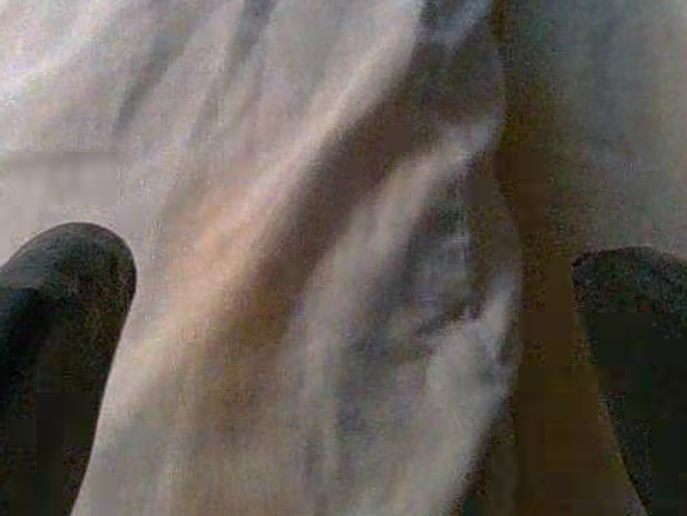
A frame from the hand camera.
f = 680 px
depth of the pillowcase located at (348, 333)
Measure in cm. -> Around 13.5 cm
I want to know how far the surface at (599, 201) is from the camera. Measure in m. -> Around 0.275 m
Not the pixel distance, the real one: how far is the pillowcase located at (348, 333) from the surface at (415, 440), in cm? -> Around 2.4 cm
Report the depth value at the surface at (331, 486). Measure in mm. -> Around 126 mm
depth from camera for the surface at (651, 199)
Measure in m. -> Around 0.279 m
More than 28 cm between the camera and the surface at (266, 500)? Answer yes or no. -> No
